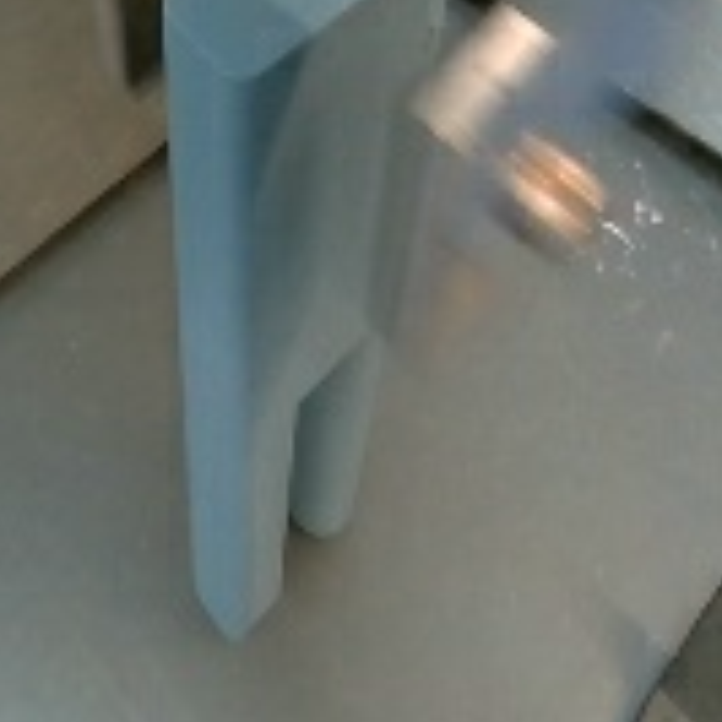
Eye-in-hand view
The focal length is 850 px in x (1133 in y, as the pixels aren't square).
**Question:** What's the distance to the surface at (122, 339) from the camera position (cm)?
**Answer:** It's 27.1 cm away.

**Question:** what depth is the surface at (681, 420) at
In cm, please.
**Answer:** Depth: 28.4 cm.

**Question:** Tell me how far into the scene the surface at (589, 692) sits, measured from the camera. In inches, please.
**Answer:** Depth: 9.5 in.

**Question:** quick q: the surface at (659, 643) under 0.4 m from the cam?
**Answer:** Yes

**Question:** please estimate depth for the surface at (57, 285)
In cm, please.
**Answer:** 27.7 cm from the camera.

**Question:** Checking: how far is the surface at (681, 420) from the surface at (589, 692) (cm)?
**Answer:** Estimated: 7.9 cm.

